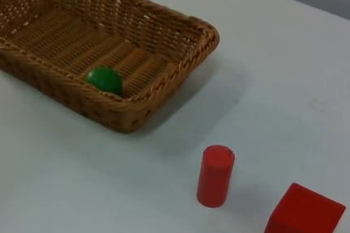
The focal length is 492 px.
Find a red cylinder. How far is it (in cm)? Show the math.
Location: (215, 175)
Opposite edges: (200, 173), (229, 179)
Size in the image = sqrt((229 - 200)^2 + (179 - 173)^2) = 30 px
True size ≈ 2.7 cm
Distance = focal length * true size / size in the image = 492 * 2.7 / 30 = 44.3 cm
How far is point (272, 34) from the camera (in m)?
0.677
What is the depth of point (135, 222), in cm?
47.8
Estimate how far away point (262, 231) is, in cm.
46.5
